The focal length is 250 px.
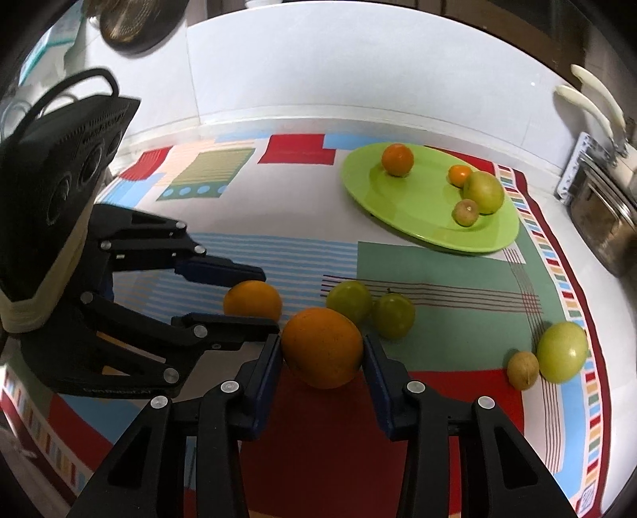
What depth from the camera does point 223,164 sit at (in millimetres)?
311

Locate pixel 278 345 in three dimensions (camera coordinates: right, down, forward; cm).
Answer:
(-2.0, 3.3, 10.8)

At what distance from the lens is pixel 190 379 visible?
5.23 inches

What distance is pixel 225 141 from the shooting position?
350 millimetres

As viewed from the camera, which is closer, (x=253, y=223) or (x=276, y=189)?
(x=253, y=223)

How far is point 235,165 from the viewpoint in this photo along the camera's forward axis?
307 mm

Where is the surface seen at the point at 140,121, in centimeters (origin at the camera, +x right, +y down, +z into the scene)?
(-38.0, -31.8, 33.2)

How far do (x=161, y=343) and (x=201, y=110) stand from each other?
43.0 centimetres

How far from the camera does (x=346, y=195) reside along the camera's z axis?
0.255m

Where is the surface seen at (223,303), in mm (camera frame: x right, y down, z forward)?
(-62, 19, 147)

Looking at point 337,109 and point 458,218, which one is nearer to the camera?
point 458,218

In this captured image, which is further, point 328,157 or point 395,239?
point 328,157

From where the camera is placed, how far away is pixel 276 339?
11.1cm

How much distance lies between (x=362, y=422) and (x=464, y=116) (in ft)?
1.416

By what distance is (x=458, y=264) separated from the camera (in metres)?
0.194

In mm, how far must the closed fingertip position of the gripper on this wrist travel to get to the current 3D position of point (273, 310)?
37

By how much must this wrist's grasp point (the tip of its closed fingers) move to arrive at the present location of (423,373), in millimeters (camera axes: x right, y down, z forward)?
(63, 27, 9)

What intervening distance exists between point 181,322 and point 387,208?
0.639ft

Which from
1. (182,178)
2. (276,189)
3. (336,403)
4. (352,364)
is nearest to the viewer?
(352,364)

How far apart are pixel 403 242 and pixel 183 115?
444mm

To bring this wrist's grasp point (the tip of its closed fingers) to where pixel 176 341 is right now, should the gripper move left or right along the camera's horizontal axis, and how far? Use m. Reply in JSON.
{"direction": "left", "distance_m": 0.065}

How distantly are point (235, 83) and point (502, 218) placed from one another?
1.418ft

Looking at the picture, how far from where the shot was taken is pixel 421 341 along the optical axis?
15.2 cm

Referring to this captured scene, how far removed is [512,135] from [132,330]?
1.752 feet

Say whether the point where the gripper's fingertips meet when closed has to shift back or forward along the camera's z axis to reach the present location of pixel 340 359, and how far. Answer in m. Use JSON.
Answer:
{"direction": "back", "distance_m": 0.030}

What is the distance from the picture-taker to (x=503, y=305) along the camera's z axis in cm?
16.7

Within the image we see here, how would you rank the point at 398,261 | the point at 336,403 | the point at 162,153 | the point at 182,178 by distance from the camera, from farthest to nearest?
the point at 162,153 → the point at 182,178 → the point at 398,261 → the point at 336,403
